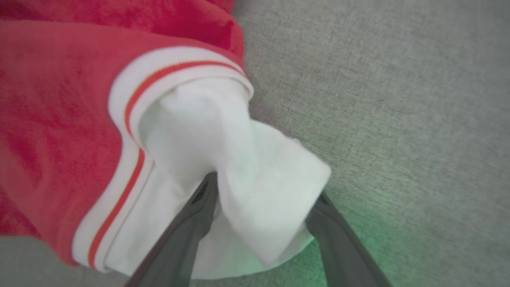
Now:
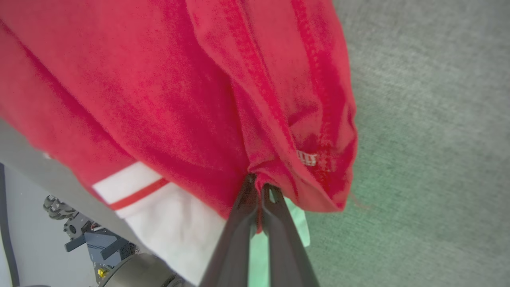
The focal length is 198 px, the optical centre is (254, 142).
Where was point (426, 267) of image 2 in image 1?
out of view
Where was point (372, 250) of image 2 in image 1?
out of view
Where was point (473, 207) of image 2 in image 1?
out of view
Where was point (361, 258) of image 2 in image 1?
out of view
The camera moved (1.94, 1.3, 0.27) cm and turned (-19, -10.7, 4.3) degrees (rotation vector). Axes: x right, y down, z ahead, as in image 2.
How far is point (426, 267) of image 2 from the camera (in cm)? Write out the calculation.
Match in image 1: out of view, so can't triangulate
Depth by eye ~ 9.7 cm
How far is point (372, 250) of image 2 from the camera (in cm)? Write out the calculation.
Match in image 1: out of view, so can't triangulate
Depth by eye ~ 10.1 cm
